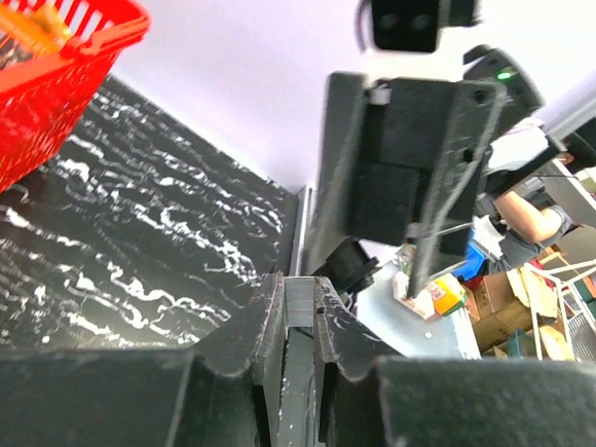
Is the point at (298, 319) in front of the point at (542, 104), as seen from the camera? Reply YES or NO.
YES
Is the point at (493, 111) in front of the point at (415, 221), as seen from the camera? Reply YES or NO.
YES
Is the point at (559, 98) in front of the point at (40, 171), as seen from the camera? Reply YES or NO.
NO
What depth does the camera see the point at (35, 184) at?
About 20.3 inches
What's the distance between the point at (559, 98) and the point at (542, 104)?
About 25.3 inches
